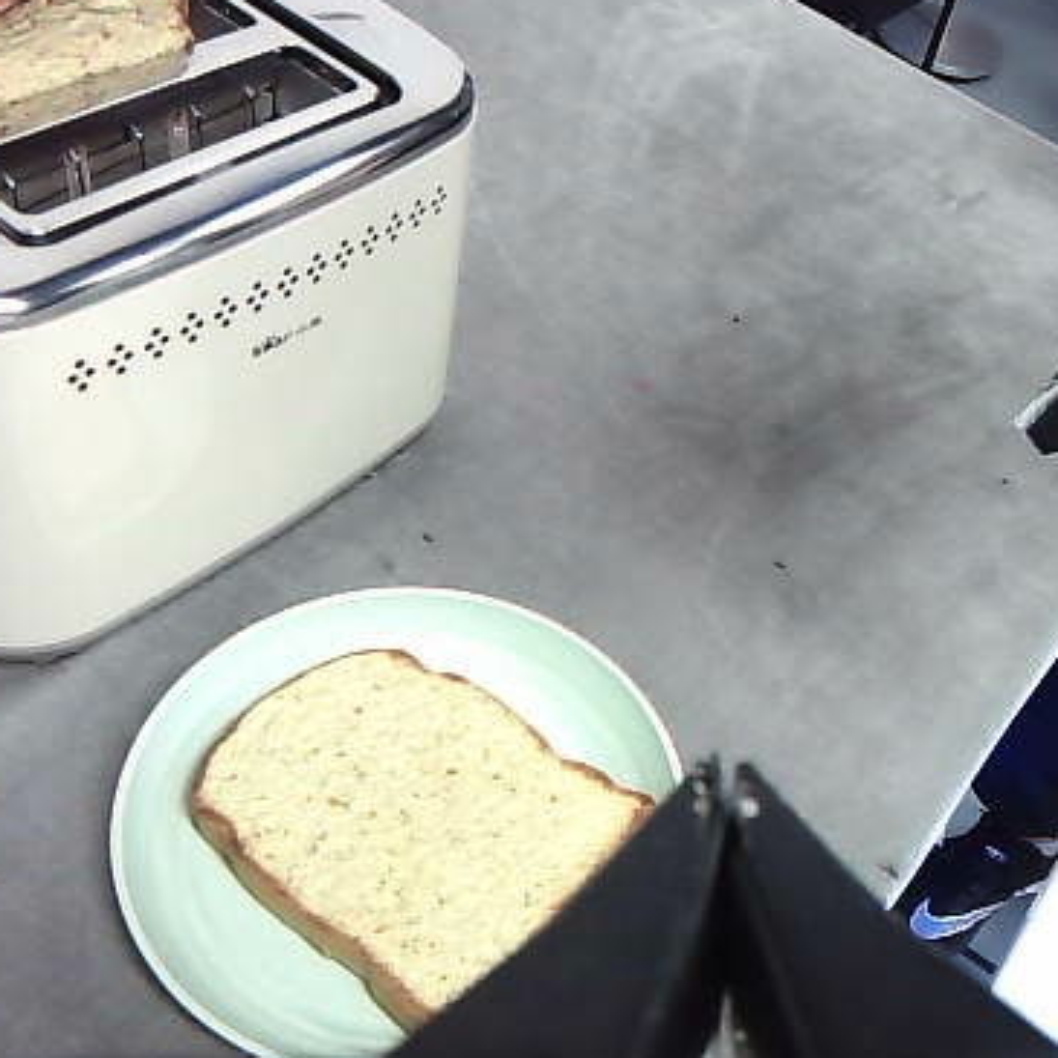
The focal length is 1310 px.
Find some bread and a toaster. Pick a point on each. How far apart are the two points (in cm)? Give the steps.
Bread: at (384, 801), depth: about 47.3 cm
Toaster: at (100, 349), depth: about 40.8 cm
Gap in the image plane: about 16.8 cm
Depth gap = 47.3 - 40.8 = 6.5 cm
Straight-line distance = sqrt(gap in the image plane^2 + depth gap^2) = sqrt(16.8^2 + 6.5^2) = 18.0 cm
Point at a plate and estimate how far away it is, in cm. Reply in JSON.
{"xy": [242, 972], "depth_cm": 44.2}
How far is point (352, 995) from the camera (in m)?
0.444
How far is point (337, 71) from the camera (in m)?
0.488
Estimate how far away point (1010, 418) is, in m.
0.747
